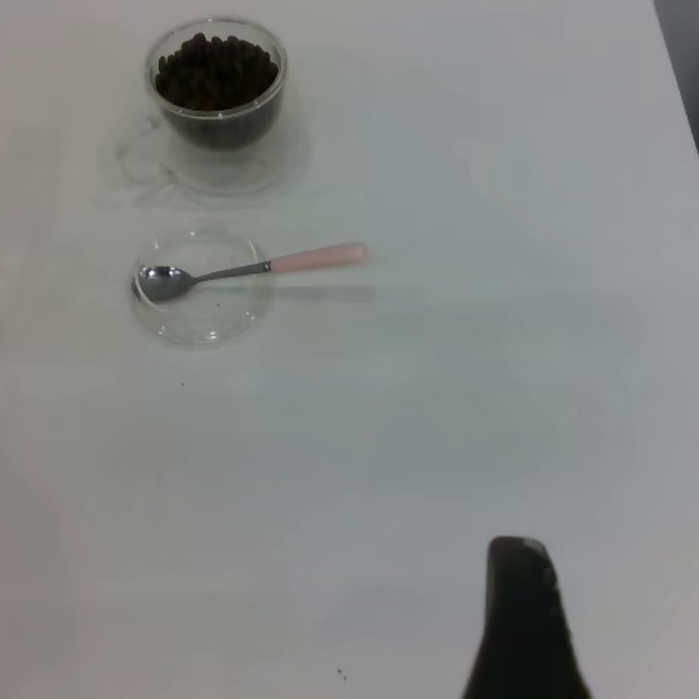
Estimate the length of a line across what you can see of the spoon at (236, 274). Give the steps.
Physical size ≈ 13.7 cm
Edge pixels: (139, 286), (362, 259)
Size in pixels = √((362 − 139)² + (286 − 259)²) = 225 px
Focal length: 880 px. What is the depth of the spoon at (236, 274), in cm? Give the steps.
Distance from the camera = focal length × physical size / size in pixels = 880 × 13.7 / 225 = 53.6 cm
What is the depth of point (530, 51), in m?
0.637
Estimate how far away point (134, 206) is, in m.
0.570
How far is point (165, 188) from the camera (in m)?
0.576
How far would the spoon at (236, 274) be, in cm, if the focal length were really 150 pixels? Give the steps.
Distance from the camera = focal length × physical size / size in pixels = 150 × 13.7 / 225 = 9.1 cm
